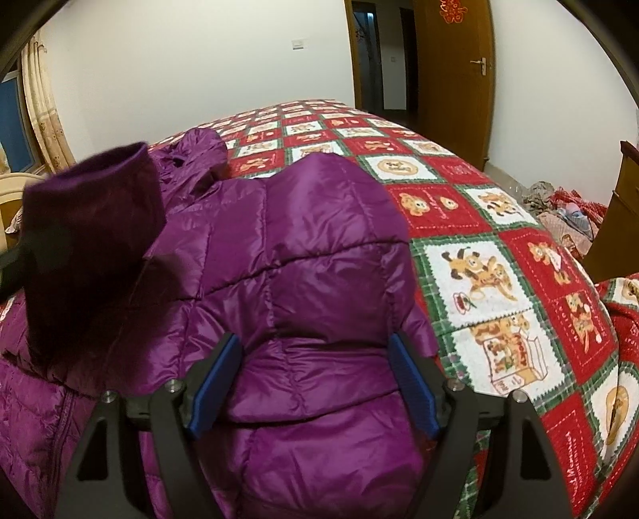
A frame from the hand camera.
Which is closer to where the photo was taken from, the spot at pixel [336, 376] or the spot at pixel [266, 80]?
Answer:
spot at pixel [336, 376]
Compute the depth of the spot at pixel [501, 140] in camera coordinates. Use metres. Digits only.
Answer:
1.26
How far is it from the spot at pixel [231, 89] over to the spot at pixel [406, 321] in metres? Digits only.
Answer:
2.10
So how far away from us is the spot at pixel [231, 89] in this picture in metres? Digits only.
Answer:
1.45
